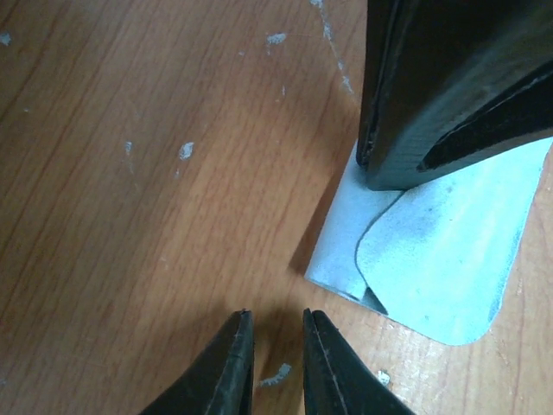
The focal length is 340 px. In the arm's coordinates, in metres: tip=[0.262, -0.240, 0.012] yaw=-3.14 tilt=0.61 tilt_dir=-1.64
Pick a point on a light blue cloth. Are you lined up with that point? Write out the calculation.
Light blue cloth: at (432, 260)
Where the gripper would land if it went straight down: (277, 329)
Gap right in the image ≈ 0.047 m
Gap up in the image ≈ 0.020 m
Image right, in the arm's axes = (cos(yaw), sin(yaw)) = (cos(-3.14), sin(-3.14)) = (-1.000, -0.002)
Image up, in the arm's axes = (-sin(yaw), cos(yaw)) = (0.002, -1.000)
Move = gap right × image right + gap up × image up = 0.047 × (-1.000, -0.002) + 0.020 × (0.002, -1.000) = (-0.047, -0.020) m
Goal = tip + move = (0.262, -0.240) + (-0.047, -0.020) = (0.215, -0.260) m
Length of the move = √((-0.047)² + (-0.020)²) = 0.051 m
Lined up (within 0.02 m)? 0.051 ≥ 0.02, so no
